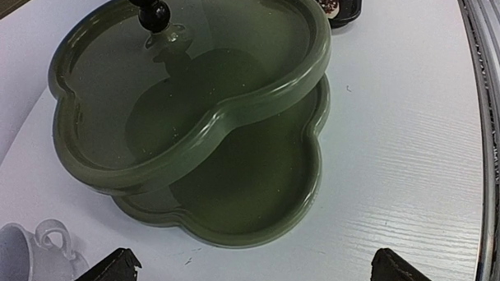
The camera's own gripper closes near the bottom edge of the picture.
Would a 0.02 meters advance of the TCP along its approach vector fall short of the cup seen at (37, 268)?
Yep
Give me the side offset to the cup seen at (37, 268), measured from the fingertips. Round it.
8 inches left or so.
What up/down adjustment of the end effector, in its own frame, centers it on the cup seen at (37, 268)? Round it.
Shift 4 inches down.
